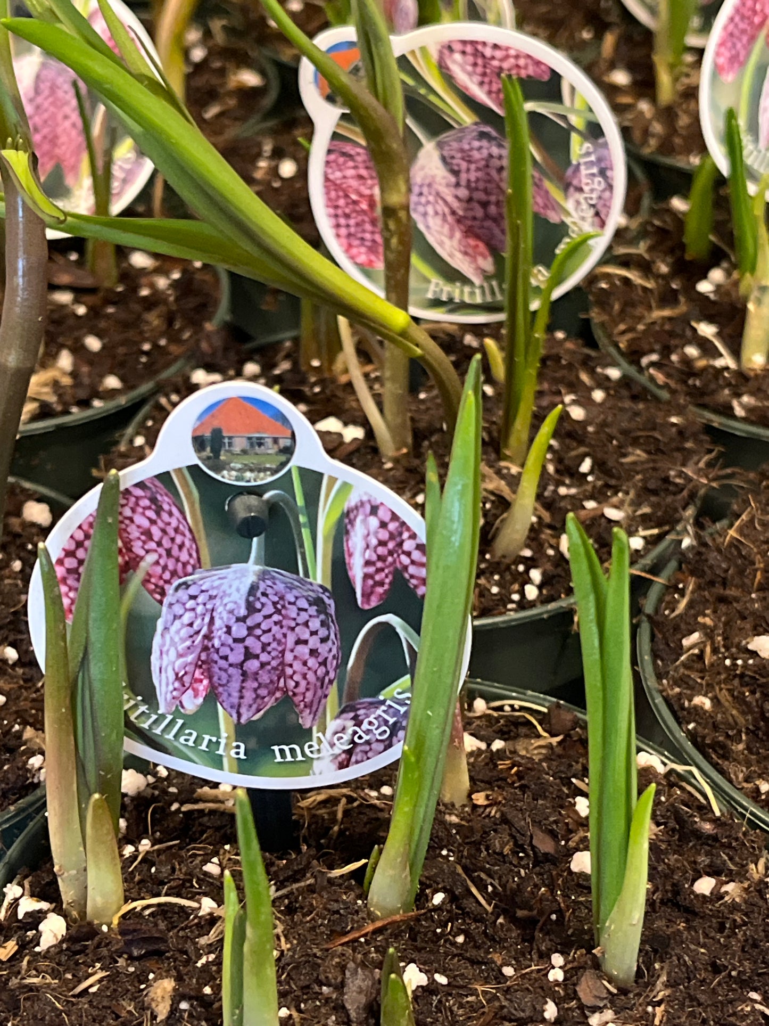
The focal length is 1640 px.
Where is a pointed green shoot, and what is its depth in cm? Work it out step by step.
Position in the image: (433, 663)
Opposite edges: (393, 913), (479, 355)
Apparent size = √((479 - 393)² + (913 - 355)²) = 565 px
Actual size ≈ 9.2 cm
Depth = focal length × actual size / apparent size = 1640 × 9.2 / 565 = 26.7 cm
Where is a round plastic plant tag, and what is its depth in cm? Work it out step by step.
Position in the image: (256, 597)
Opposite edges: (192, 397), (321, 782)
Apparent size = √((321 - 192)² + (782 - 397)²) = 406 px
Actual size ≈ 7.1 cm
Depth = focal length × actual size / apparent size = 1640 × 7.1 / 406 = 28.7 cm
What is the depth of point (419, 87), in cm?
37.4
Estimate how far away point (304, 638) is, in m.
0.286
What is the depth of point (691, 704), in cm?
35.8
